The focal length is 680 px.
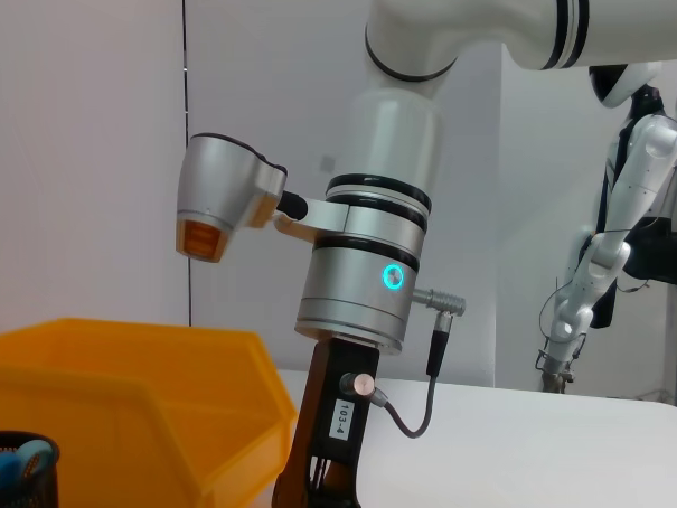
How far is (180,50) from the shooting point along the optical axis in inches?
34.76

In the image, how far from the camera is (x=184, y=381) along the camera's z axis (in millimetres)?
535

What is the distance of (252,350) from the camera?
0.514 meters

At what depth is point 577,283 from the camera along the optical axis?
1.917 m

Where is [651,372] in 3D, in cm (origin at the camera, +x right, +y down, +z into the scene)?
(110.5, 41.7, 243.5)

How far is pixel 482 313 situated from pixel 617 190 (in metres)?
1.164

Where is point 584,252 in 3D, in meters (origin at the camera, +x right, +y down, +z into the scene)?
(0.706, -0.005, 1.970)

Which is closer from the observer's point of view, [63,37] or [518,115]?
[63,37]

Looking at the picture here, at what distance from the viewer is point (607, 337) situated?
8.066 feet

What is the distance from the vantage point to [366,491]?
1.737 feet

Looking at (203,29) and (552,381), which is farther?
(552,381)

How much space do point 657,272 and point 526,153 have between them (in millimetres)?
741

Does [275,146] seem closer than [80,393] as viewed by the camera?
No

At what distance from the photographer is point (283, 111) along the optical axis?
2.858 feet

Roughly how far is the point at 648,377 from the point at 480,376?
6.116 ft

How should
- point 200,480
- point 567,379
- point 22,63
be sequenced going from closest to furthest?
point 200,480
point 22,63
point 567,379

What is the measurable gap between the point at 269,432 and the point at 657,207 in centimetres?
180.2

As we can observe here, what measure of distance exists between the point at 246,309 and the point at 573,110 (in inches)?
74.47

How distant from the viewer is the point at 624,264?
77.03 inches

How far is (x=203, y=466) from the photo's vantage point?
0.518 m

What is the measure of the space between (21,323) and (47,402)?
229mm

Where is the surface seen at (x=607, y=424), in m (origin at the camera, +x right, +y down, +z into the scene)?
(0.266, 0.169, 0.683)

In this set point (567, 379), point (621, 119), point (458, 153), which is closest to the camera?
point (458, 153)
